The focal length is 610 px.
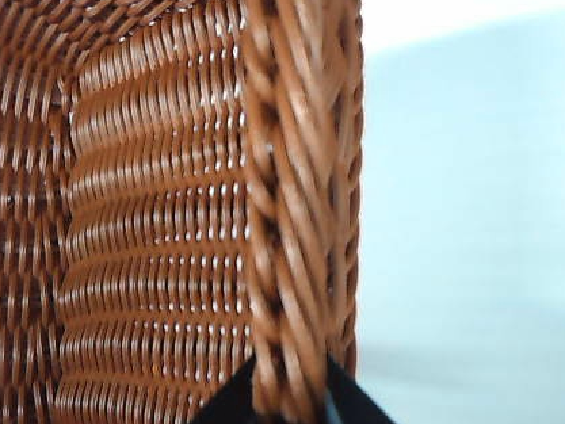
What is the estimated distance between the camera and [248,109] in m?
0.115

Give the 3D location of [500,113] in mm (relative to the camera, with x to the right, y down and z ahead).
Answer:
(113, -51, 321)

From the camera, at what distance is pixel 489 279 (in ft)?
0.943

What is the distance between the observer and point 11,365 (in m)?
0.235

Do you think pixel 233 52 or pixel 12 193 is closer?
pixel 233 52

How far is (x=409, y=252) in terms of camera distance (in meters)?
0.314

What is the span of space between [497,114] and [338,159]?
231 millimetres

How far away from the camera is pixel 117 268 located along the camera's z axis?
9.02 inches

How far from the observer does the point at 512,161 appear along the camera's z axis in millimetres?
306

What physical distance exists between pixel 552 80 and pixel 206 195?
0.203 m

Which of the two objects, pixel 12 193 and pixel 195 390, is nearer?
pixel 195 390

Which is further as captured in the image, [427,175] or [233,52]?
[427,175]

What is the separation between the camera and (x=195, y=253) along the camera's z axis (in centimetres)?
20.6

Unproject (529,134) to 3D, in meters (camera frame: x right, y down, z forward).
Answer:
(0.123, -0.038, 0.308)

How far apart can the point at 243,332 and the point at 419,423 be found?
13.3 cm

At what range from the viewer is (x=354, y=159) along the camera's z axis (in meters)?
0.138

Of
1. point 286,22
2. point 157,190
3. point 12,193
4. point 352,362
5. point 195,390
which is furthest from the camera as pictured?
point 12,193

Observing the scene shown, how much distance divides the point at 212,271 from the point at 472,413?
145 millimetres

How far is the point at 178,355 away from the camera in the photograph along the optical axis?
0.663ft

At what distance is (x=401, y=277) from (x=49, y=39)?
0.636ft

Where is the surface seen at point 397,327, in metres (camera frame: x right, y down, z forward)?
(0.058, 0.058, 0.301)

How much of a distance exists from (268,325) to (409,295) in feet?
0.690

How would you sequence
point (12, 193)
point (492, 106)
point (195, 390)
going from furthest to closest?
point (492, 106) → point (12, 193) → point (195, 390)
